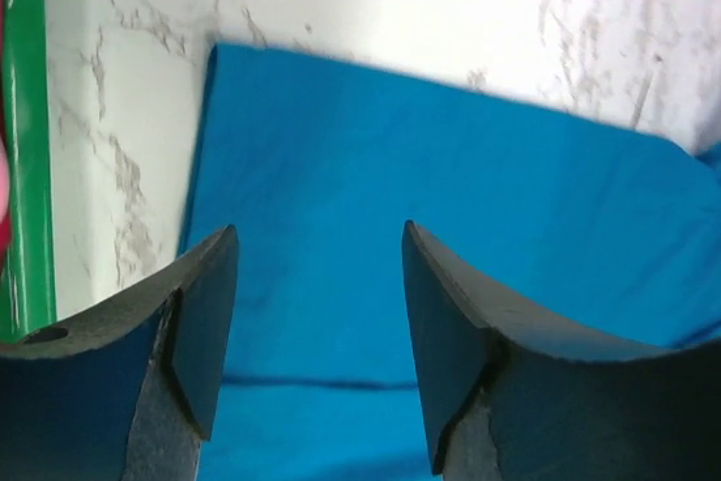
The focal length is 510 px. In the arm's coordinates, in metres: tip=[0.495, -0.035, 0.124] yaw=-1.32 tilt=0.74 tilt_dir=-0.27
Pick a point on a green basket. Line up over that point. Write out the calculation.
Green basket: at (24, 309)
Where the gripper would land: (226, 159)
Gap right in the picture ≈ -0.086 m
Gap up in the picture ≈ -0.033 m
Picture right, in the arm's axes = (cos(yaw), sin(yaw)) = (cos(-1.32), sin(-1.32)) = (0.248, -0.969)
Picture up, in the arm's axes = (-sin(yaw), cos(yaw)) = (0.969, 0.248)
Move = gap right × picture right + gap up × picture up = -0.086 × (0.248, -0.969) + (-0.033) × (0.969, 0.248) = (-0.053, 0.075) m
New position = tip + move = (0.495, -0.035) + (-0.053, 0.075) = (0.442, 0.040) m
Length of the move = √((-0.053)² + 0.075²) = 0.092 m
Lined up before the move (within 0.02 m)? 0.092 ≥ 0.02, so no
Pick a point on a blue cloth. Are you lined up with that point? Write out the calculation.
Blue cloth: at (598, 220)
Where the gripper would land: (226, 159)
Gap right in the picture ≈ 0.275 m
Gap up in the picture ≈ -0.074 m
Picture right, in the arm's axes = (cos(yaw), sin(yaw)) = (cos(-1.32), sin(-1.32)) = (0.248, -0.969)
Picture up, in the arm's axes = (-sin(yaw), cos(yaw)) = (0.969, 0.248)
Move = gap right × picture right + gap up × picture up = 0.275 × (0.248, -0.969) + (-0.074) × (0.969, 0.248) = (-0.004, -0.285) m
New position = tip + move = (0.495, -0.035) + (-0.004, -0.285) = (0.491, -0.320) m
Length of the move = √((-0.004)² + (-0.285)²) = 0.285 m
Lined up (within 0.02 m)? 0.285 ≥ 0.02, so no
